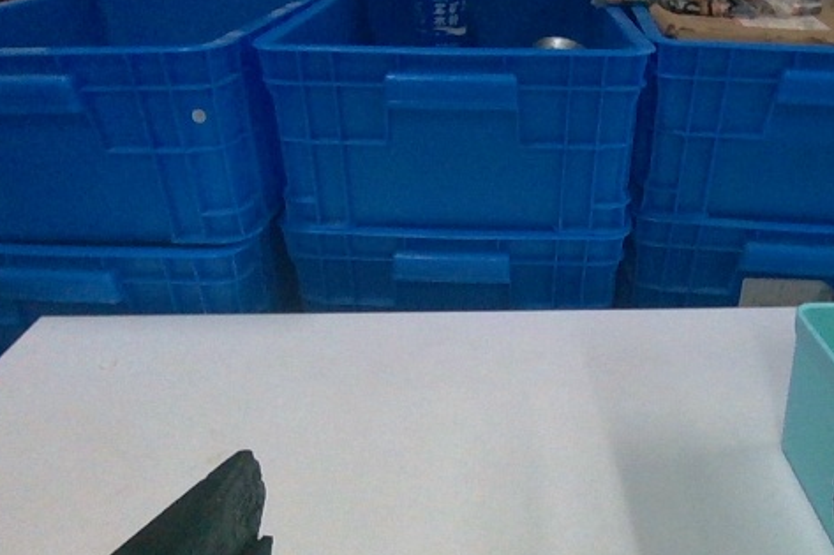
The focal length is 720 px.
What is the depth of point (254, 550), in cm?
9.7
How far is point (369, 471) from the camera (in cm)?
44.8
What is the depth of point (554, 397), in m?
0.512
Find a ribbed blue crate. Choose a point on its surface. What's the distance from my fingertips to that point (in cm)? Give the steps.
Where the fingertips would meet: at (561, 462), depth: about 10.0 cm
Ribbed blue crate: at (503, 133), depth: about 57.9 cm
Forward = object depth - fingertip depth = 57.9 - 10.0 = 47.9 cm
Right of the fingertips: about -0.5 cm
Down from the fingertips: about -15.9 cm
Distance = sqrt(forward^2 + right^2 + down^2) = sqrt(47.9^2 + (-0.5)^2 + (-15.9)^2) = 50.5 cm
